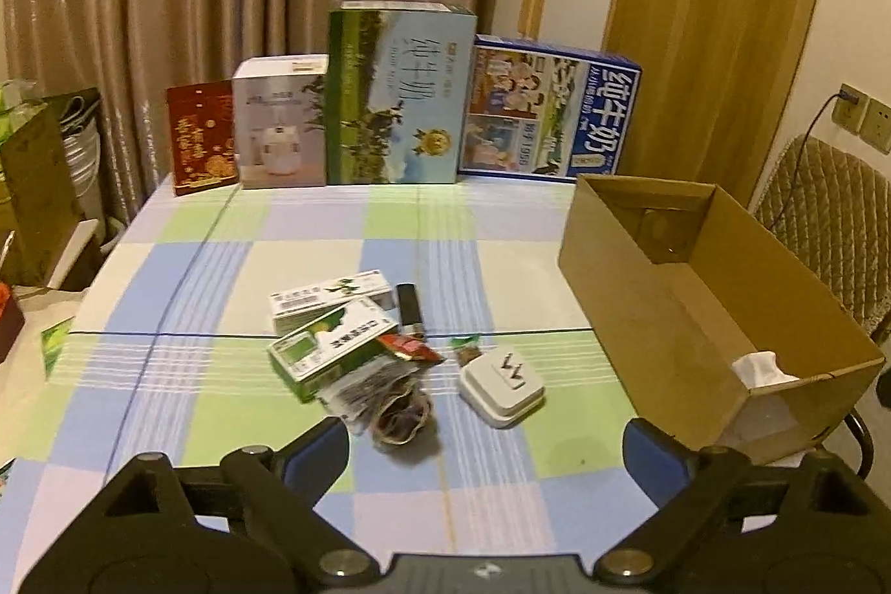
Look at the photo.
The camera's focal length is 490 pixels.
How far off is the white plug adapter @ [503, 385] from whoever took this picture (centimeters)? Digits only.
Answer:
40.9
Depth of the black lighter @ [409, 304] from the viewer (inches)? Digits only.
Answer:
20.1
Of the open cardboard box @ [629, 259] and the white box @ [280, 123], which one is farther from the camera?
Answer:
white box
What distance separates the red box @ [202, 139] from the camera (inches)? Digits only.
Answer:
23.4
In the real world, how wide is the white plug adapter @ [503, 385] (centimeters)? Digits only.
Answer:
6.1
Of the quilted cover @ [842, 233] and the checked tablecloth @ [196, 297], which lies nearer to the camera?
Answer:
checked tablecloth
